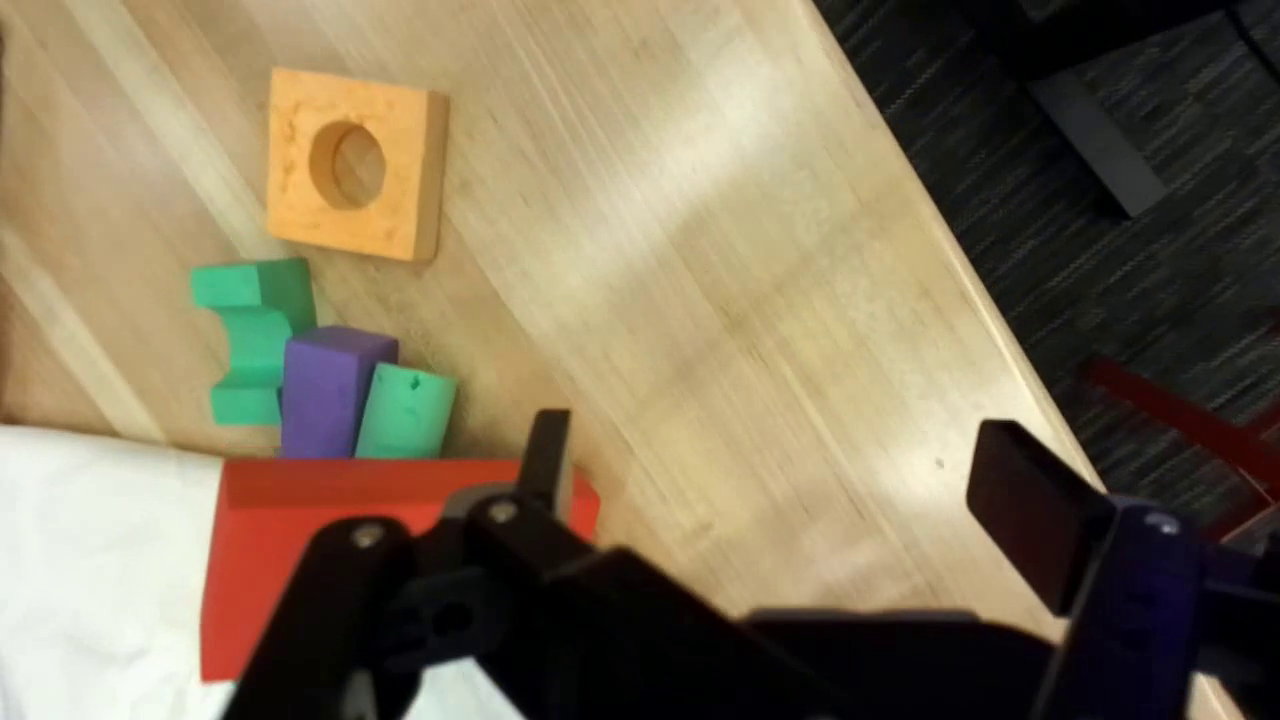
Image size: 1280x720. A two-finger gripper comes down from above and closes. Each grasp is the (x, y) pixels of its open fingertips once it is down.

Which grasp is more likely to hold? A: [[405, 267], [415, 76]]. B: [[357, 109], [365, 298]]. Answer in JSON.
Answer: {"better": "A", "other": "finger_hits_object"}

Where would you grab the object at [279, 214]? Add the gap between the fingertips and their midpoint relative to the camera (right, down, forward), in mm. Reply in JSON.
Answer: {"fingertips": [[362, 260], [371, 71]], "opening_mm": 86, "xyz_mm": [-128, -89, 341]}

